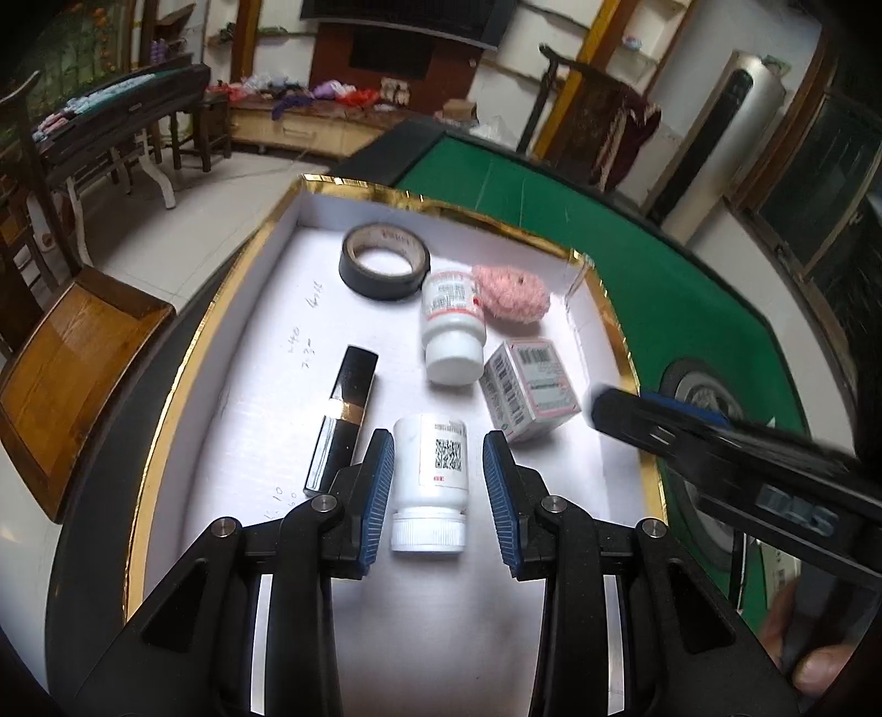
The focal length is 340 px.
Which lies at a shorter distance from the camera: the white bottle at (455, 332) or the tray at (433, 636)? The closer one is the tray.
Judging by the image, how wide do you think the white bottle at (455, 332) is? About 3.3 centimetres.
The white bottle at (455, 332): how long? 6.3 centimetres end to end.
